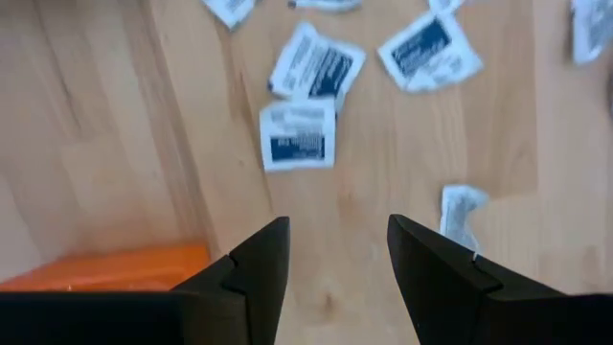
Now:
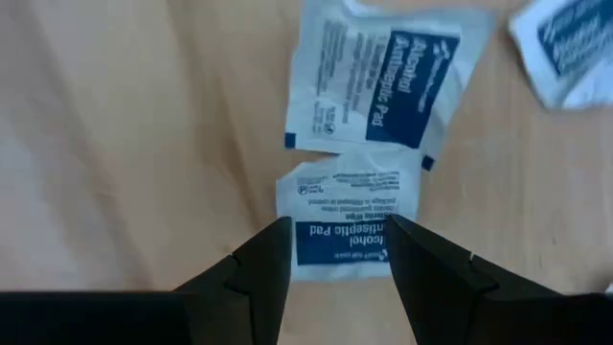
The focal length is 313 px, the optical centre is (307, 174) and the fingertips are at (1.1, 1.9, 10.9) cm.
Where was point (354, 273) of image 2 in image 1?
[303, 165]
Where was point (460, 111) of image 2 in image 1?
[354, 91]
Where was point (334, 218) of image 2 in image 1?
[291, 136]
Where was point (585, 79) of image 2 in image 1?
[415, 77]
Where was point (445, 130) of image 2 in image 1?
[344, 101]
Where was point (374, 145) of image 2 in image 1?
[312, 100]
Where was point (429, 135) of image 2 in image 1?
[338, 101]
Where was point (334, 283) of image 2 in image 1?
[293, 170]
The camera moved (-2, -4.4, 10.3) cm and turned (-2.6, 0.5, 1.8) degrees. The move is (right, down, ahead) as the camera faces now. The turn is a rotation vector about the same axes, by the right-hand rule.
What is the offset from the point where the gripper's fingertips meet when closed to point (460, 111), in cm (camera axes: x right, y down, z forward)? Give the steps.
In image 1: (354, 91)
Lens distortion: small
With the camera's turn undone = (354, 91) rotated by (2.6, -0.5, -1.8) degrees = (349, 74)
Disparity in x = 349 − 460 = -111 px
Pixels from centre = 349 − 307 = 42 px
Depth = (focal length × move right − pixels from centre × move ahead) ÷ disparity = (313 × (-2) − 42 × 10.3) ÷ (-111) = (-626 − 432.6) ÷ (-111) = -1058.6 ÷ (-111) = 9.5 cm
Right of the camera = (x − centre x) × depth ÷ focal length = (460 − 307) × 9.5 ÷ 313 = 4.6 cm
Down from the camera = (y − centre y) × depth ÷ focal length = (111 − 174) × 9.5 ÷ 313 = -1.9 cm
Offset = (right, down, depth) − fingertips = (4.6, -1.9, 9.5) − (1.1, 1.9, 10.9) = (3.5, -3.8, -1.4) cm
Between the fingers? no
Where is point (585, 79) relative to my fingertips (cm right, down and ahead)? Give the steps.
In image 1: (415, 77)
Lens distortion: small
With the camera's turn undone = (415, 77) rotated by (2.6, -0.5, -1.8) degrees = (410, 58)
Disparity in x = 410 − 585 = -175 px
Pixels from centre = 410 − 307 = 103 px
Depth = (focal length × move right − pixels from centre × move ahead) ÷ disparity = (313 × (-2) − 103 × 10.3) ÷ (-175) = (-626 − 1060.9) ÷ (-175) = -1686.9 ÷ (-175) = 9.6 cm
Right of the camera = (x − centre x) × depth ÷ focal length = (585 − 307) × 9.6 ÷ 313 = 8.5 cm
Down from the camera = (y − centre y) × depth ÷ focal length = (79 − 174) × 9.6 ÷ 313 = -2.9 cm
Offset = (right, down, depth) − fingertips = (8.5, -2.9, 9.6) − (1.1, 1.9, 10.9) = (7.4, -4.8, -1.3) cm
Between the fingers? no
